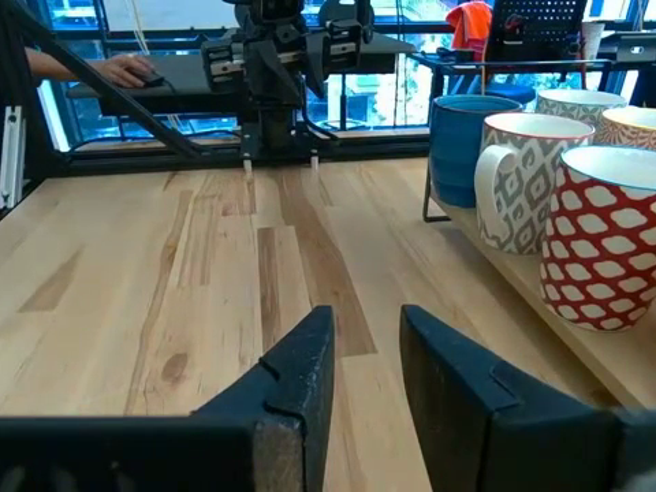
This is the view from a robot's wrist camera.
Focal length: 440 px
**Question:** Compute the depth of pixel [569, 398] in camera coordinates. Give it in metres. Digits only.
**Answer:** 0.063

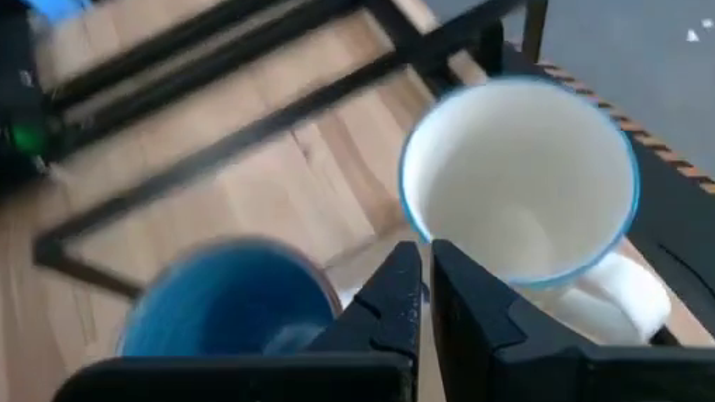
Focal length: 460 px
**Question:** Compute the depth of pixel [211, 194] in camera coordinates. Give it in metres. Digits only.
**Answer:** 0.370

